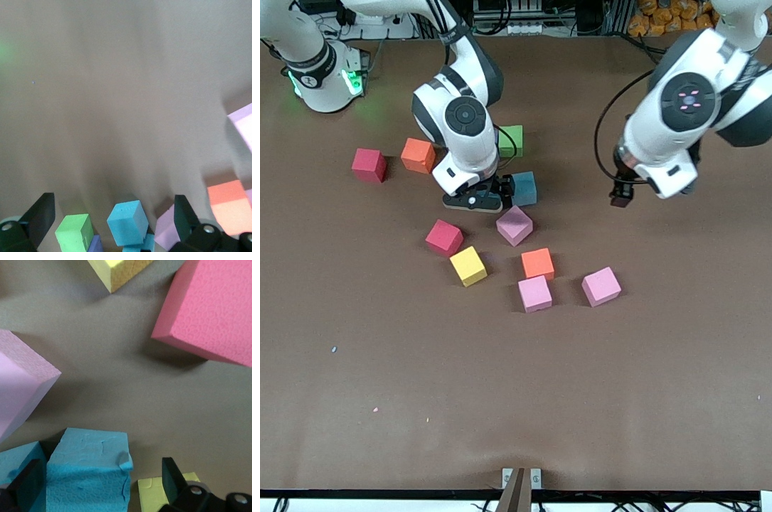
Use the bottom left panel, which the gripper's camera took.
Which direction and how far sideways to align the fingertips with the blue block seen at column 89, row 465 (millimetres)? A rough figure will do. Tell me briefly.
Estimate: 8 mm left.

